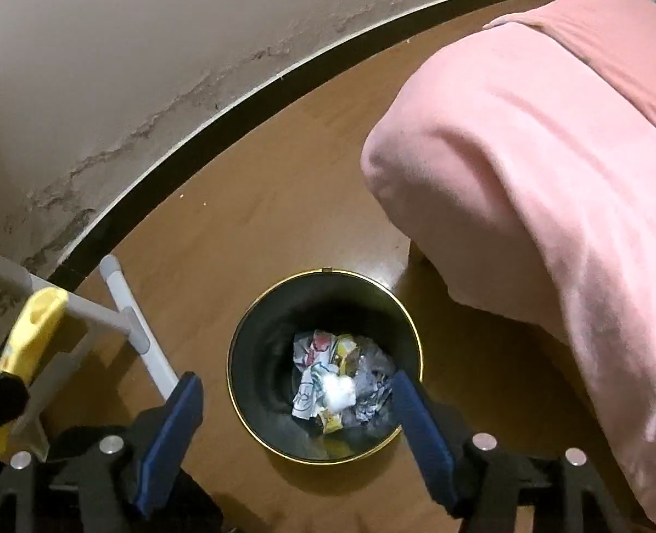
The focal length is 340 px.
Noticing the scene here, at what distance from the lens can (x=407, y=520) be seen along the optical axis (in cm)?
48.1

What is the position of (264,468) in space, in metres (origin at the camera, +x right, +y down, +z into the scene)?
(-0.115, 0.383, 0.550)

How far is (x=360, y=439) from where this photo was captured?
49.6 cm

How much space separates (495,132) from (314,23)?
2.577 feet

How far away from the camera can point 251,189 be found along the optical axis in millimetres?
794

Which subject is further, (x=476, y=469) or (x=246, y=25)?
(x=246, y=25)

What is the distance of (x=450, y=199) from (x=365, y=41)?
92.8cm

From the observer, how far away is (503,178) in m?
0.212

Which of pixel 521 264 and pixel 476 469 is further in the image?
pixel 521 264

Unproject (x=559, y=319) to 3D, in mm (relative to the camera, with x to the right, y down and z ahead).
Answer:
(204, 41, 241)

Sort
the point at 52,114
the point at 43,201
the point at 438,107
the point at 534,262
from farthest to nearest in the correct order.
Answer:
the point at 43,201
the point at 52,114
the point at 438,107
the point at 534,262

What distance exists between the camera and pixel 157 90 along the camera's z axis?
61.0 cm

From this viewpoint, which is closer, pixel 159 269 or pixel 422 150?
pixel 422 150

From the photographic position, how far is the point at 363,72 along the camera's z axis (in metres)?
0.929

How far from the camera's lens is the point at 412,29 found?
978 mm

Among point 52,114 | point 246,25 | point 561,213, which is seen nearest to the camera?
point 561,213

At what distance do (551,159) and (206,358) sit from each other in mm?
667

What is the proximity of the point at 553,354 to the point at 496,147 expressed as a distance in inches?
13.93

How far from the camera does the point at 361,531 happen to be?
1.582 feet

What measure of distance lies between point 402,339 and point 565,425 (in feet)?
1.470

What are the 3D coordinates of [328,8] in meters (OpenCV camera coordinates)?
(0.018, -0.718, 0.732)

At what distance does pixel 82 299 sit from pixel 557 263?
26.89 inches

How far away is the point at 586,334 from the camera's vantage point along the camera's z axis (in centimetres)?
20.8
